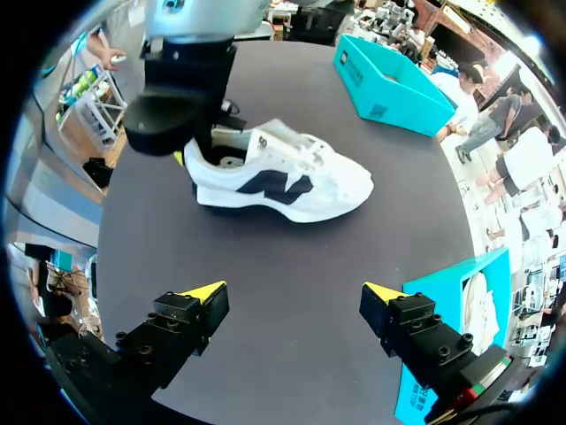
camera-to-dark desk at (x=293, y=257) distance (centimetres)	29
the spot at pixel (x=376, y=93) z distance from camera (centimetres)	34
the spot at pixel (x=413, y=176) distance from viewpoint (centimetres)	39
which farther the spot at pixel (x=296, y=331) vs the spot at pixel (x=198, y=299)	spot at pixel (x=296, y=331)
